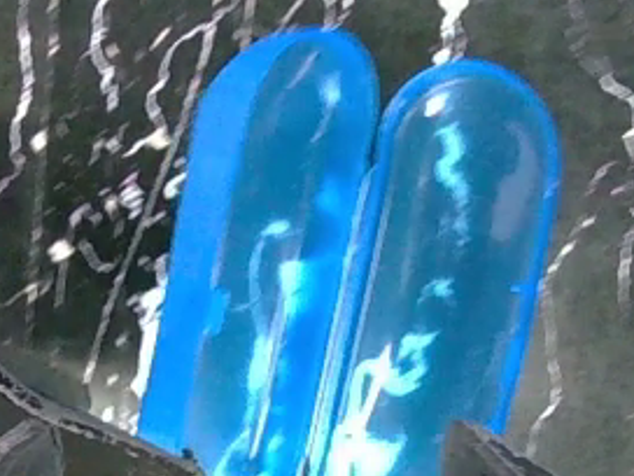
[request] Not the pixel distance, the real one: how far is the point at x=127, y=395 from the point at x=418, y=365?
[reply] approx. 3.8 in
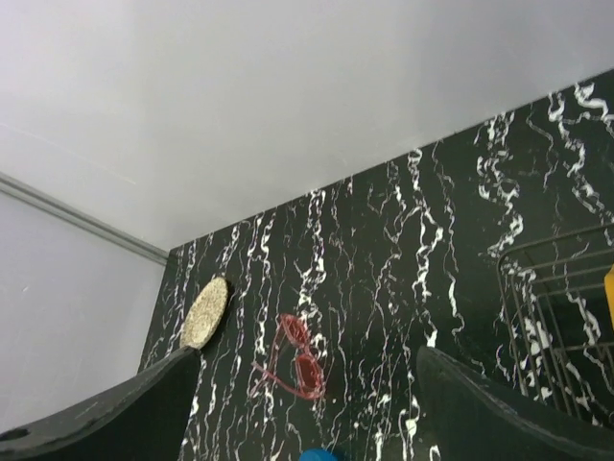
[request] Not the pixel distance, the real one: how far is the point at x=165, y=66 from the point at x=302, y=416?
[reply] approx. 21.6 in
